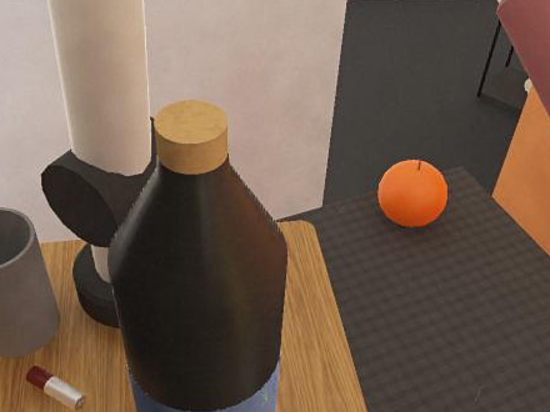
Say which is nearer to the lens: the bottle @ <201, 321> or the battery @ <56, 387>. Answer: the bottle
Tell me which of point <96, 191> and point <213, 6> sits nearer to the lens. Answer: point <96, 191>
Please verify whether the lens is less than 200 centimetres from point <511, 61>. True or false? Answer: false
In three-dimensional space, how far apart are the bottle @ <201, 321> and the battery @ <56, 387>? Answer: 27.2 centimetres
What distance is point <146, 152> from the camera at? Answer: 49.9 centimetres
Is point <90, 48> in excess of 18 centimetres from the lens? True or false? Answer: true
